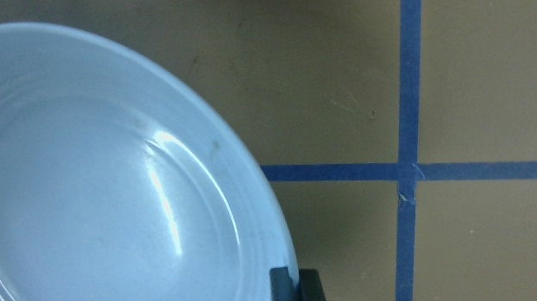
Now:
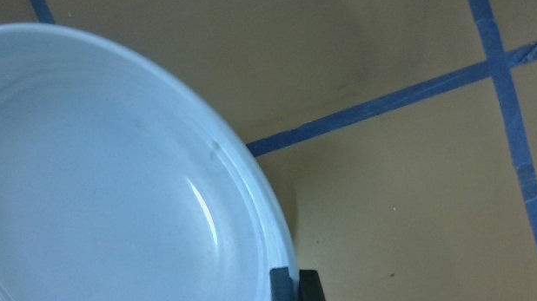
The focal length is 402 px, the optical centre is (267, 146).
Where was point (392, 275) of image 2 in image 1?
out of view
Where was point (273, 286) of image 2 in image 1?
on the gripper
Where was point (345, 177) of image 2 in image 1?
out of view
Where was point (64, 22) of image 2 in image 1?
out of view
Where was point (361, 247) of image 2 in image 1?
out of view
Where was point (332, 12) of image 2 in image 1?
out of view
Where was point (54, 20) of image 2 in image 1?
out of view
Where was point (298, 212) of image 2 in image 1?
out of view
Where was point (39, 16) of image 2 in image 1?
out of view
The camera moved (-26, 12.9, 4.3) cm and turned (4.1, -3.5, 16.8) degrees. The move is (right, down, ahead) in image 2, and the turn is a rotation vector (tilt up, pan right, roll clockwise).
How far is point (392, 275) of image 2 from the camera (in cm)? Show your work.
In image 1: out of view, so can't triangulate
Depth ≈ 26.1 cm
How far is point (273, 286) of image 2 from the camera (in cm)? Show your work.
In image 1: it moves with the camera, so can't triangulate
Depth ≈ 14.2 cm
